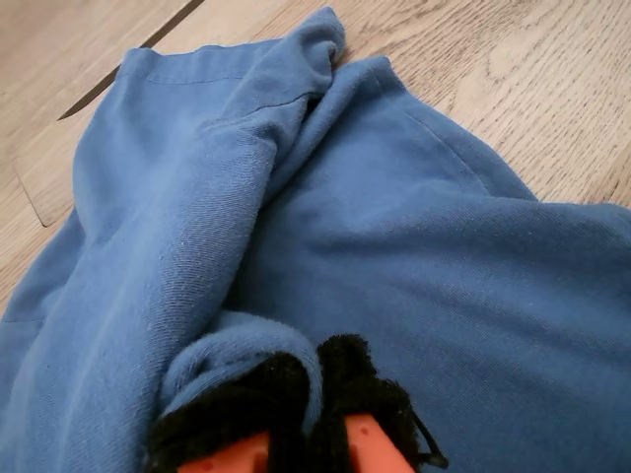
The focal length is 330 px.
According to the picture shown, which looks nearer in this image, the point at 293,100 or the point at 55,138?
the point at 293,100

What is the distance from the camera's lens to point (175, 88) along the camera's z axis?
0.713 ft

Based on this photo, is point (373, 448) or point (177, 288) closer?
point (373, 448)

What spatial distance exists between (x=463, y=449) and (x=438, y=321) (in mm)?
40

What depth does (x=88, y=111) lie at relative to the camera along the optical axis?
10.24 inches

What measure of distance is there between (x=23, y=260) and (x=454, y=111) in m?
0.276

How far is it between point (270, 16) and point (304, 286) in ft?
0.641

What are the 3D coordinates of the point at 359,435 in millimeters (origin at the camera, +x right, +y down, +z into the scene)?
(16, 44, 74)

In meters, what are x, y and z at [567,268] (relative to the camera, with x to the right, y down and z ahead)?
(0.093, 0.011, 0.111)

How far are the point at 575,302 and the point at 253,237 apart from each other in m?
0.122

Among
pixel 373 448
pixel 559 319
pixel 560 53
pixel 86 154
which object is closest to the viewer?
pixel 373 448

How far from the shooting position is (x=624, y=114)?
0.132m

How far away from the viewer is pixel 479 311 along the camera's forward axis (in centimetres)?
11.6

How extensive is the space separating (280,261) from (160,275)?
0.178 feet

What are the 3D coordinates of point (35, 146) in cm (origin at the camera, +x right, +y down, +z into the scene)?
(-20.4, -7.2, 26.9)

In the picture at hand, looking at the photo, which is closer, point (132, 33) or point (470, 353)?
point (470, 353)

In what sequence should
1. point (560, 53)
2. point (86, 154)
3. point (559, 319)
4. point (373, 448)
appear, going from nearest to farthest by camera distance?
point (373, 448) < point (559, 319) < point (560, 53) < point (86, 154)

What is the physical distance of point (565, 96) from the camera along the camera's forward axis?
0.143 metres

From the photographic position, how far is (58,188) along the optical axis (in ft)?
0.783

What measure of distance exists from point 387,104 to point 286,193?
2.55 inches

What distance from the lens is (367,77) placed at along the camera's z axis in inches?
6.40

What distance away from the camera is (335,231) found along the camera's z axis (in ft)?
0.466

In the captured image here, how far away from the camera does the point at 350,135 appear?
0.534 feet
